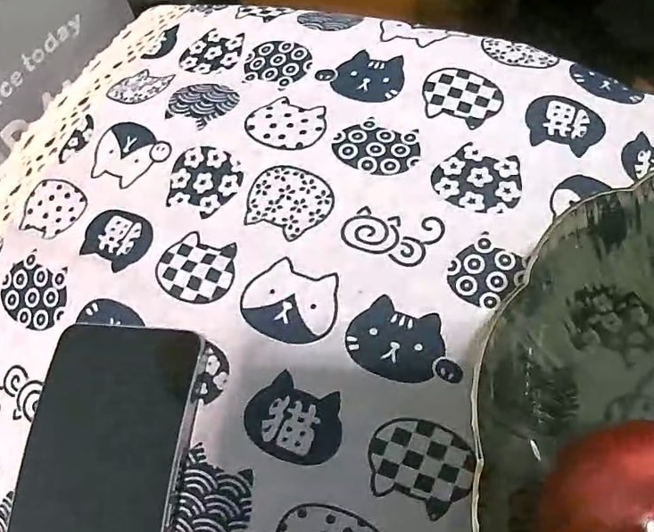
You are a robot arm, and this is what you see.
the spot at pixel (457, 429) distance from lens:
19.4 cm
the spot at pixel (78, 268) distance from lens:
25.2 cm
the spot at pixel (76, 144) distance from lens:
29.2 cm
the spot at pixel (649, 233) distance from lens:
21.6 cm
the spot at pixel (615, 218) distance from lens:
21.9 cm
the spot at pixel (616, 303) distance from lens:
20.8 cm
